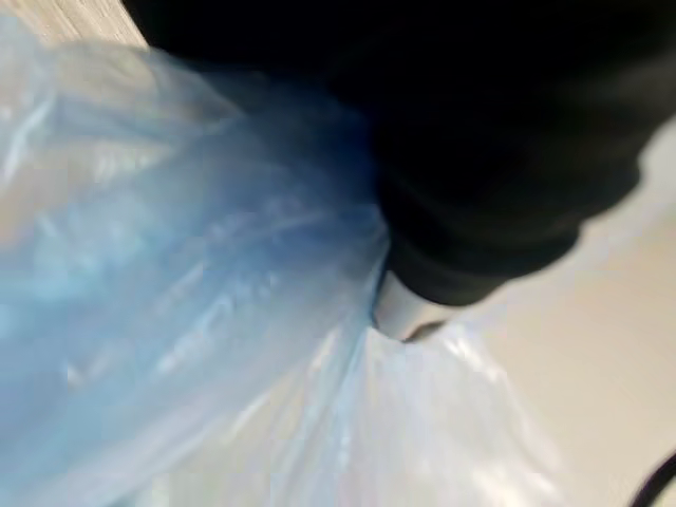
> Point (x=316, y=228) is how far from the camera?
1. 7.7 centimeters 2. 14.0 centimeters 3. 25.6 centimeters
1.
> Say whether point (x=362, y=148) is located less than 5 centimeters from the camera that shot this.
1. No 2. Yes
1.
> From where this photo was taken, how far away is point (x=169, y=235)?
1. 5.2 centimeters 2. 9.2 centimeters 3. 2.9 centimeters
2.
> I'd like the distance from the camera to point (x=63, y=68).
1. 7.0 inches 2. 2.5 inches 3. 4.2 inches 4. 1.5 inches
3.
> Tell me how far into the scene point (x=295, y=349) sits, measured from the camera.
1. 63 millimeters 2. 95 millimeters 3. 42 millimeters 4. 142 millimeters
2.
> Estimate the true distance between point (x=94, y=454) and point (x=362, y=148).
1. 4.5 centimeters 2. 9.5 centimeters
2.
